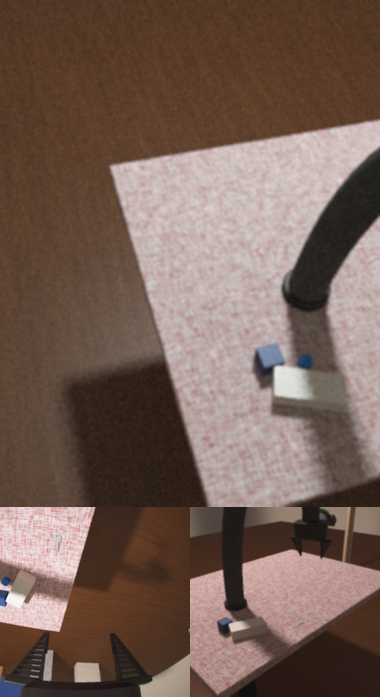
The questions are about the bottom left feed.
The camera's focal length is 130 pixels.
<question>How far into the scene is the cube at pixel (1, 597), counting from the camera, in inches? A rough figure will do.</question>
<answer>13 inches</answer>
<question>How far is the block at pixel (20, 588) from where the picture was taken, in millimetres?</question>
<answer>326 millimetres</answer>
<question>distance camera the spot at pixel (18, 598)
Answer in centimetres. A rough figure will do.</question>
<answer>35 centimetres</answer>
